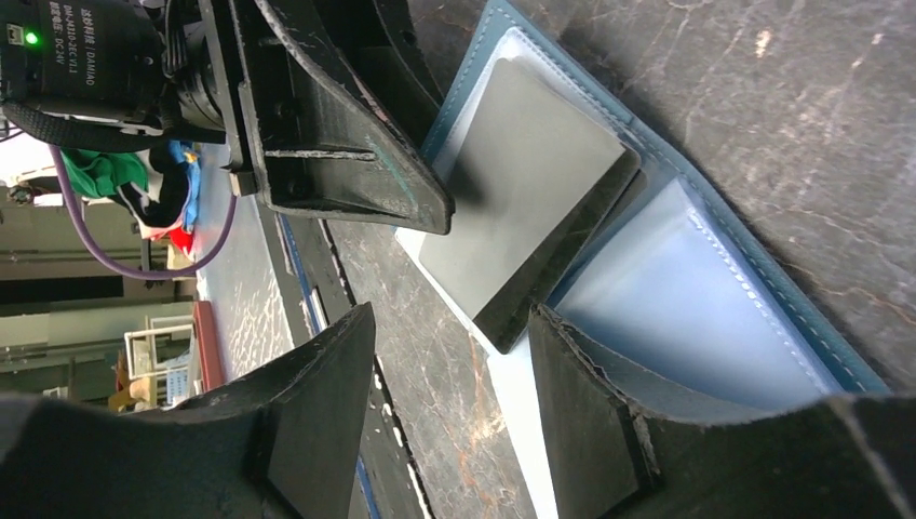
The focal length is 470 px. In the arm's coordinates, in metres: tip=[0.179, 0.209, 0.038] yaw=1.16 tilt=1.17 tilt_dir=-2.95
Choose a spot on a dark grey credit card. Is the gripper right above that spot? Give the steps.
Dark grey credit card: pixel (524, 211)
Spot straight below the gripper: (500, 308)
Error right in the picture ≈ 0.016 m
Error up in the picture ≈ 0.032 m
Picture right, in the arm's axes = (cos(yaw), sin(yaw)) = (cos(1.16), sin(1.16)) = (0.399, 0.917)
Picture up, in the arm's axes = (-sin(yaw), cos(yaw)) = (-0.917, 0.399)
Move = error right × picture right + error up × picture up = 0.016 × (0.399, 0.917) + 0.032 × (-0.917, 0.399) = (-0.023, 0.027) m
New position = tip + move = (0.179, 0.209) + (-0.023, 0.027) = (0.156, 0.236) m
Distance to move = √((-0.023)² + 0.027²) = 0.035 m
Lined up (within 0.02 m)? 0.035 ≥ 0.02, so no
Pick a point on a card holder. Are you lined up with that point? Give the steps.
Card holder: pixel (691, 303)
Spot straight below the gripper: (500, 308)
Error right in the picture ≈ 0.063 m
Error up in the picture ≈ 0.007 m
Picture right, in the arm's axes = (cos(yaw), sin(yaw)) = (cos(1.16), sin(1.16)) = (0.399, 0.917)
Picture up, in the arm's axes = (-sin(yaw), cos(yaw)) = (-0.917, 0.399)
Move = error right × picture right + error up × picture up = 0.063 × (0.399, 0.917) + 0.007 × (-0.917, 0.399) = (0.019, 0.061) m
New position = tip + move = (0.179, 0.209) + (0.019, 0.061) = (0.198, 0.270) m
Distance to move = √(0.019² + 0.061²) = 0.064 m
Lined up (within 0.02 m)? 0.064 ≥ 0.02, so no
